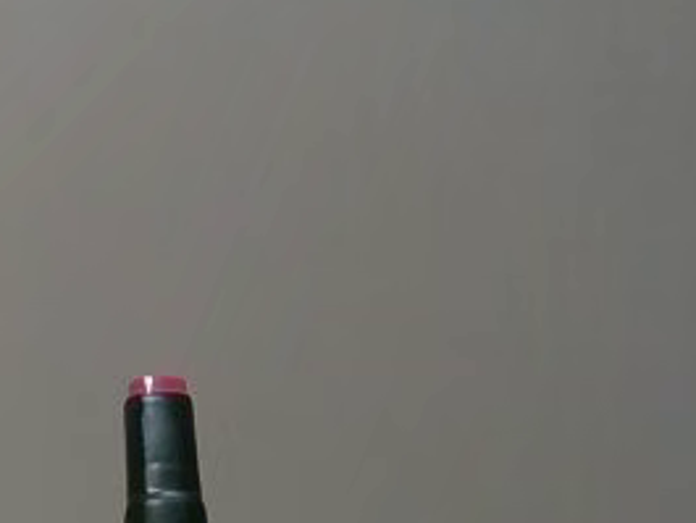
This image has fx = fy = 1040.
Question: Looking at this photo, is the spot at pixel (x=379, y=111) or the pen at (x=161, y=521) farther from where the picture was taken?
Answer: the spot at pixel (x=379, y=111)

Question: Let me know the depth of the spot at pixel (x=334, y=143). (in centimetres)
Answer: 32.0 centimetres

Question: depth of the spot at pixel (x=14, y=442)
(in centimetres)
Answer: 36.6 centimetres

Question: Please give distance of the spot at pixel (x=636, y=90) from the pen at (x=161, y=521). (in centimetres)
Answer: 18.8 centimetres

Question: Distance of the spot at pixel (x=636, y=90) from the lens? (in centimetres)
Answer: 29.0 centimetres

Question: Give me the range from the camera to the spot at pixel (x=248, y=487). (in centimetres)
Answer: 33.1 centimetres

